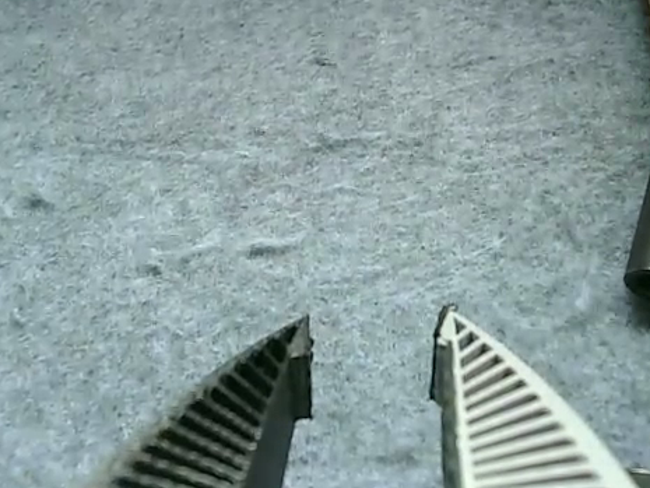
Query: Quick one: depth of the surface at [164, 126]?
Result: 22.5 centimeters.
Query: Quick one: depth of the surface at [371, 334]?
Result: 17.7 centimeters.
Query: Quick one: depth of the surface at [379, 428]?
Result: 16.6 centimeters.
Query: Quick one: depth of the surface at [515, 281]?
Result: 17.5 centimeters.
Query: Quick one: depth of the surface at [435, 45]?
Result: 21.6 centimeters.
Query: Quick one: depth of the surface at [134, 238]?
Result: 20.8 centimeters.
